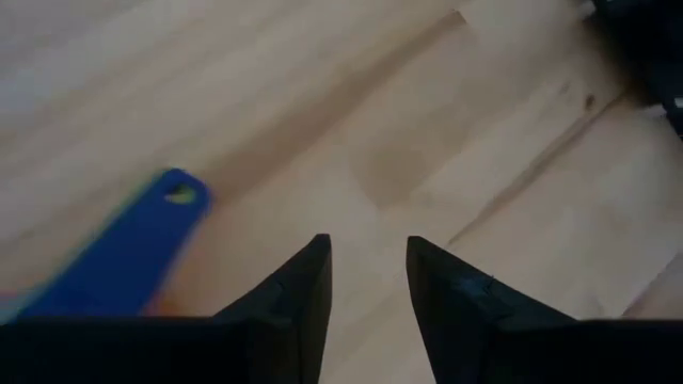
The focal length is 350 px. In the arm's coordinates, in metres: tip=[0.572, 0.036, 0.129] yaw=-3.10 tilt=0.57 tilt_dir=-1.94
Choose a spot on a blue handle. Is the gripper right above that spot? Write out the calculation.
Blue handle: pixel (126, 256)
Spot straight below the gripper: (312, 255)
Offset right in the image ≈ -0.091 m
Offset up in the image ≈ 0.000 m
Image right, in the arm's axes = (cos(yaw), sin(yaw)) = (cos(-3.10), sin(-3.10)) = (-0.999, -0.042)
Image up, in the arm's axes = (-sin(yaw), cos(yaw)) = (0.042, -0.999)
Move = offset right · image right + offset up · image up = -0.091 · (-0.999, -0.042) + 0.000 · (0.042, -0.999) = (0.091, 0.004) m
Goal = tip + move = (0.572, 0.036) + (0.091, 0.004) = (0.663, 0.040) m
Distance to move = √(0.091² + 0.004²) = 0.091 m
Lined up (within 0.02 m)? 0.091 ≥ 0.02, so no
